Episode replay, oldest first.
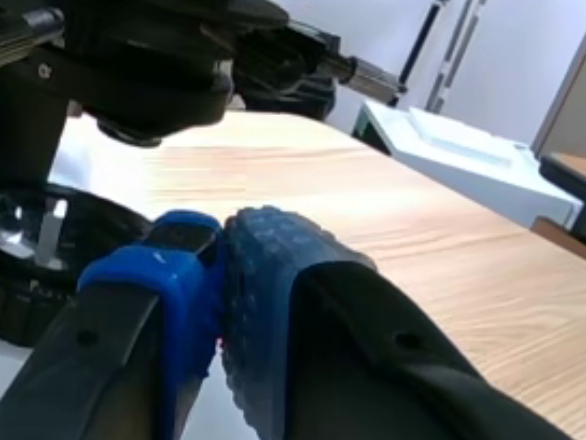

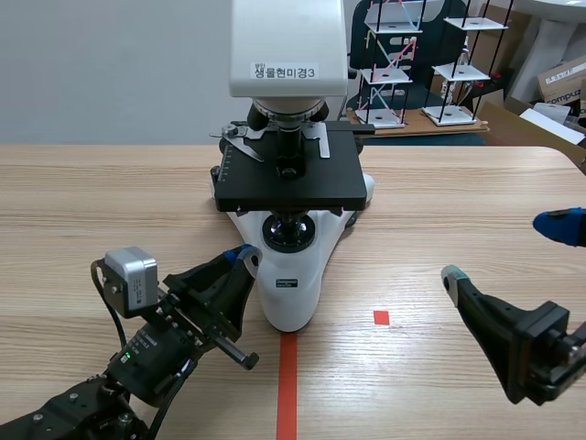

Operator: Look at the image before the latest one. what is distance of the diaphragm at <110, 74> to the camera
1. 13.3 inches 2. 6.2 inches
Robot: 2
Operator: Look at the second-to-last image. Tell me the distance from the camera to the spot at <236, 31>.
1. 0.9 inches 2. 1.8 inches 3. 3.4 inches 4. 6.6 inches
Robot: 4
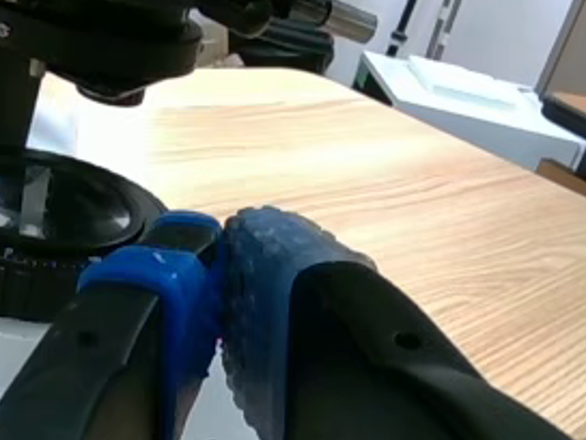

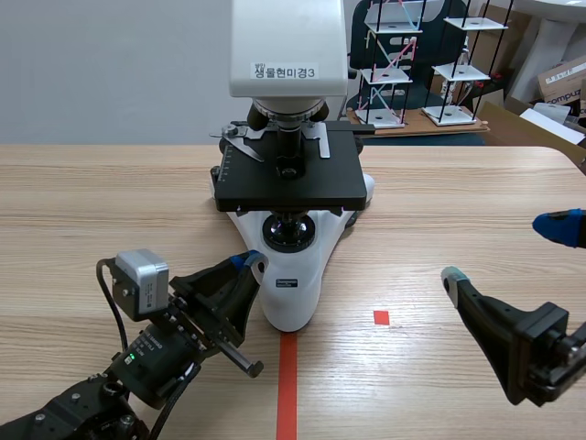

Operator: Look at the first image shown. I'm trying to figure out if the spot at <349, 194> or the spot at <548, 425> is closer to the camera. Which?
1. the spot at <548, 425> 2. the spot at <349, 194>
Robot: 1
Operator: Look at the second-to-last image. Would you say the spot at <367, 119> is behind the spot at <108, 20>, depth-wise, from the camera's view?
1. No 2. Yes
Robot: 2
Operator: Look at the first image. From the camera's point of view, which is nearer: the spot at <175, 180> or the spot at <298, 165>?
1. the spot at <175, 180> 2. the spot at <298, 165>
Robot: 1
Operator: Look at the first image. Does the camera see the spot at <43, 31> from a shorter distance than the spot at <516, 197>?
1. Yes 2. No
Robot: 1
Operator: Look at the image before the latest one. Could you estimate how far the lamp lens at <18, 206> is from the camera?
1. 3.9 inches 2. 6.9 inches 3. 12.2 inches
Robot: 2
